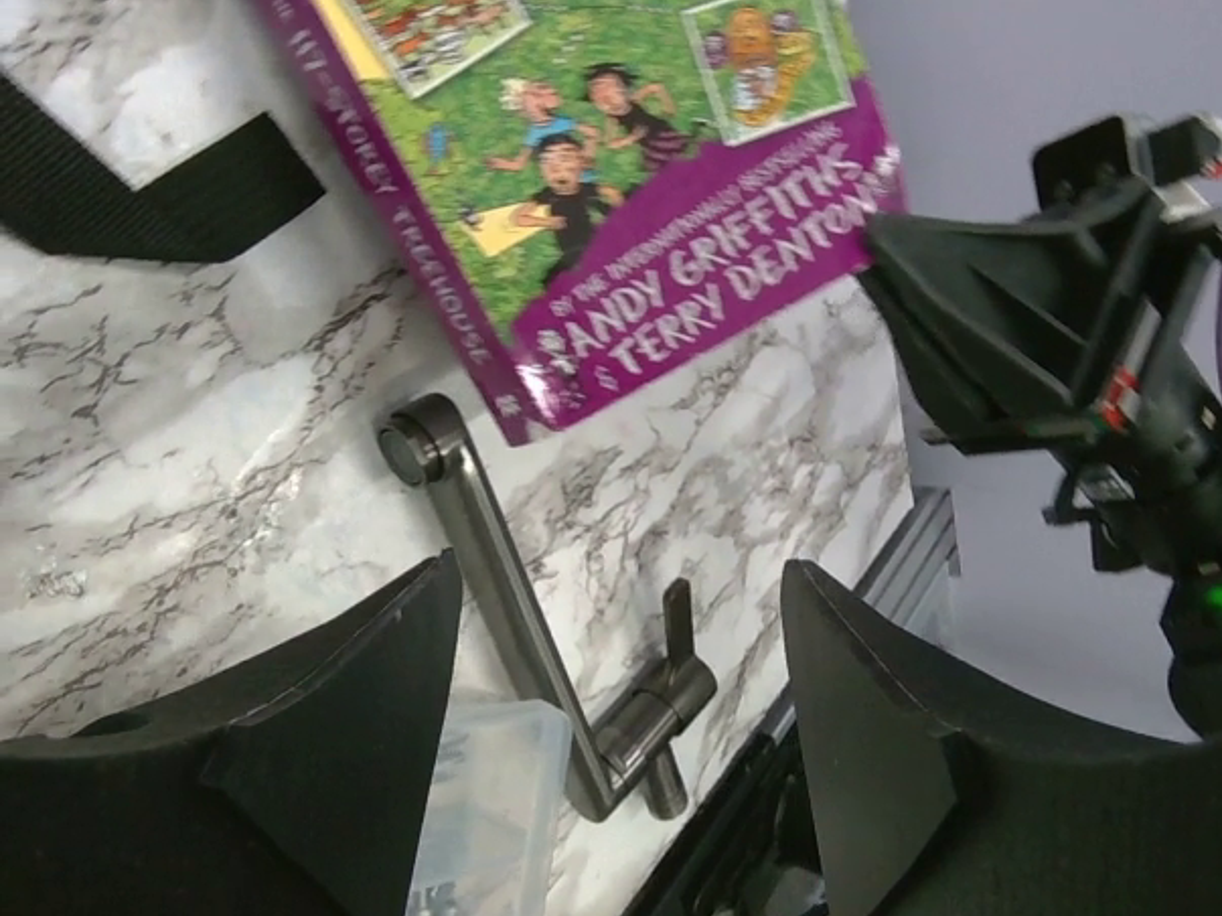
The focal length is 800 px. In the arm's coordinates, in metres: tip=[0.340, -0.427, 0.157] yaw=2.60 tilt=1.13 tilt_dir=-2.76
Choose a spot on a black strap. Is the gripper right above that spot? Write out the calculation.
Black strap: at (232, 193)
Going straight down, the gripper lands at: (268, 520)
Error right in the image ≈ -0.010 m
Error up in the image ≈ 0.091 m
Image right, in the arm's axes = (cos(yaw), sin(yaw)) = (cos(2.60), sin(2.60)) = (-0.857, 0.516)
Image up, in the arm's axes = (-sin(yaw), cos(yaw)) = (-0.516, -0.857)
Move = error right × image right + error up × image up = -0.010 × (-0.857, 0.516) + 0.091 × (-0.516, -0.857) = (-0.038, -0.083) m
New position = tip + move = (0.340, -0.427) + (-0.038, -0.083) = (0.302, -0.510) m
Length of the move = √((-0.038)² + (-0.083)²) = 0.091 m
Lined up (within 0.02 m)? 0.091 ≥ 0.02, so no
